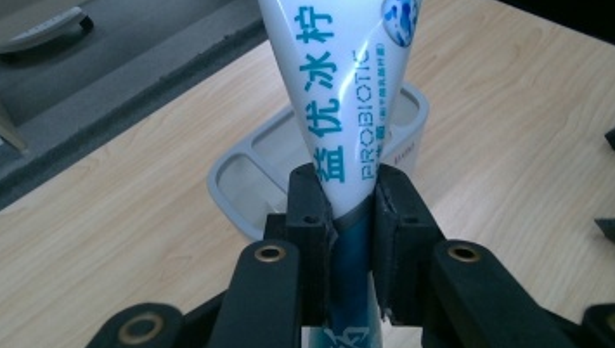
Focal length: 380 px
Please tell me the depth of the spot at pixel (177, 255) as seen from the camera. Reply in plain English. The camera sees the spot at pixel (177, 255) at a depth of 33.4 cm.
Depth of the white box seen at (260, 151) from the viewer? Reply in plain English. Measured from the camera, the white box seen at (260, 151) is 25.5 cm away.
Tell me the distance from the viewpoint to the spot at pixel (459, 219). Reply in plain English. From the viewpoint of this photo, the spot at pixel (459, 219) is 32.2 cm away.
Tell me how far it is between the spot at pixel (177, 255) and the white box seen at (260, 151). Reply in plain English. The distance of the spot at pixel (177, 255) from the white box seen at (260, 151) is about 14.5 cm.
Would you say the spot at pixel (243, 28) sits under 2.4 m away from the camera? Yes.
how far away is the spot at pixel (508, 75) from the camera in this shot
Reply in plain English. Seen from the camera, the spot at pixel (508, 75) lies at a depth of 40.8 cm.
